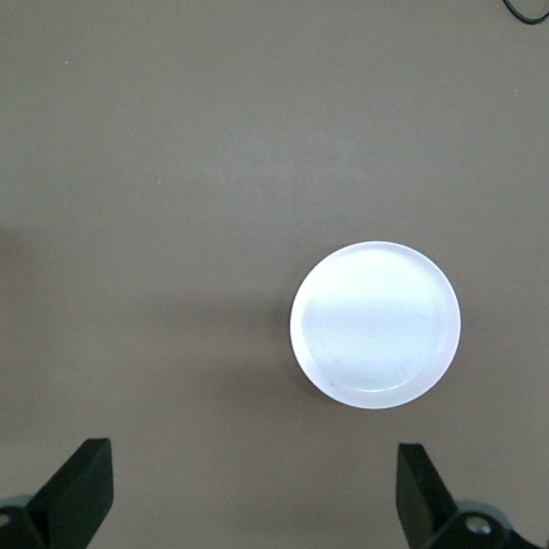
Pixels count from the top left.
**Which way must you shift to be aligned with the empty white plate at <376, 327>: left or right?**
It's right for the empty white plate at <376, 327>.

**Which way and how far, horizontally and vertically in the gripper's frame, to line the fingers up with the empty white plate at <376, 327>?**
Move the gripper 11.0 cm right and 4.0 cm down.

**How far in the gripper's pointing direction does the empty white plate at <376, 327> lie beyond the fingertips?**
Approx. 37.7 cm.

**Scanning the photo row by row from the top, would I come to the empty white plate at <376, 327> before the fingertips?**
Yes.

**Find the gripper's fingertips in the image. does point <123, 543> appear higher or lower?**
Point <123, 543> is lower in the image.

